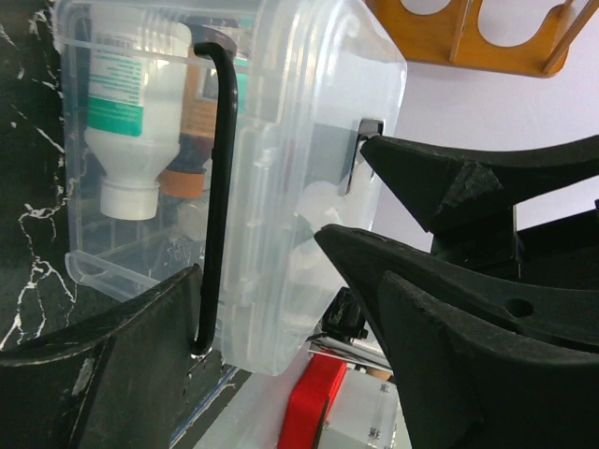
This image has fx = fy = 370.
How far ahead of your fingertips is the green label at (126,103), counting only the way the gripper faces?
Answer:
0.071m
Left of the end effector or right of it, where's the green label at (126,103)?
Answer:
left
What is the current distance between the fingertips and the dark latch bar at (218,196)?
Answer:
0.047m
